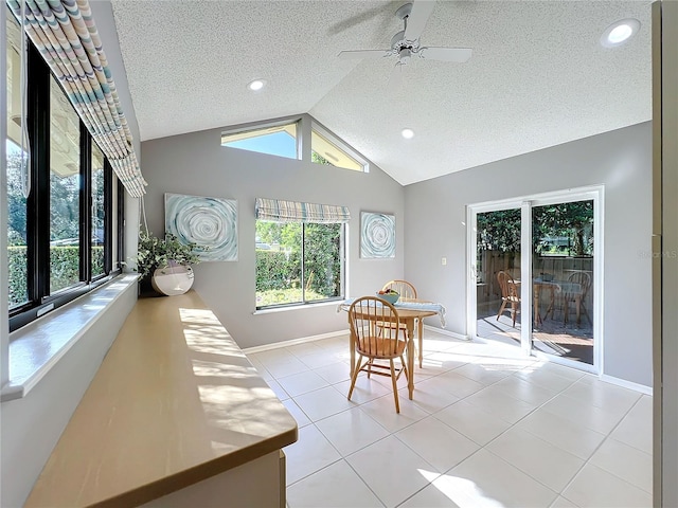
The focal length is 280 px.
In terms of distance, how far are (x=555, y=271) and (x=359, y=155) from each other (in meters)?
3.14

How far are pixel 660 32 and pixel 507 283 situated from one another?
11.3ft

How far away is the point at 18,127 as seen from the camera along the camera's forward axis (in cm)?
84

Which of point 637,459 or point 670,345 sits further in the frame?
point 637,459

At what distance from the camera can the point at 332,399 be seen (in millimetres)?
2539

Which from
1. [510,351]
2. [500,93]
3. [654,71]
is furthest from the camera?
[510,351]

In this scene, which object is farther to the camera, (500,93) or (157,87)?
(500,93)

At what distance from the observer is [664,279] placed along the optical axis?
2.58 ft

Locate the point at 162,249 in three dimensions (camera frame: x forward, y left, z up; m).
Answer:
(2.85, 1.78, 0.05)

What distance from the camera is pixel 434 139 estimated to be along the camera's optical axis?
3707 mm

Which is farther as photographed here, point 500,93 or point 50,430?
point 500,93

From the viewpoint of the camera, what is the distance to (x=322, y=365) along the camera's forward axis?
3262mm

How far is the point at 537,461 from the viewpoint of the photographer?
1797 millimetres

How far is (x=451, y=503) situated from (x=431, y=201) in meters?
3.91

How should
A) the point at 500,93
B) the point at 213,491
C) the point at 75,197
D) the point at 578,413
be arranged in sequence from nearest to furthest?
the point at 213,491
the point at 75,197
the point at 578,413
the point at 500,93

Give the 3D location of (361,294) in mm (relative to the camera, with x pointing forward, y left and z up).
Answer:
(4602, -370, -663)

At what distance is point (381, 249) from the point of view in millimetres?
4758

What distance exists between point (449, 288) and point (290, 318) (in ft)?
8.01

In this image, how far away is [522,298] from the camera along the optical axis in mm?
3619

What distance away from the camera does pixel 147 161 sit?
10.0 ft

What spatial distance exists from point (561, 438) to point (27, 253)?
3.14 meters

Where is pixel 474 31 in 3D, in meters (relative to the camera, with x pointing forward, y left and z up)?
(2.25, -1.07, 1.77)

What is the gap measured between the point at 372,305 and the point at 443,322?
749mm
